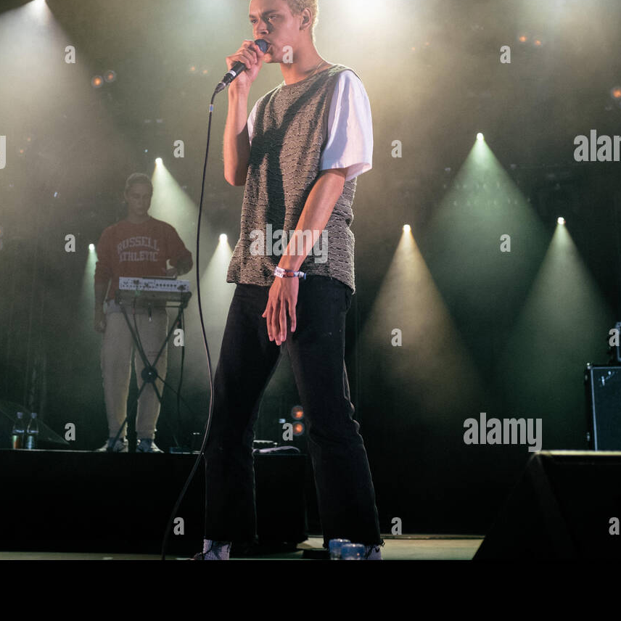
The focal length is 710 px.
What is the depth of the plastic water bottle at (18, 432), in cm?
457.4
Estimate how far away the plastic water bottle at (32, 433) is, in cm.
468.8
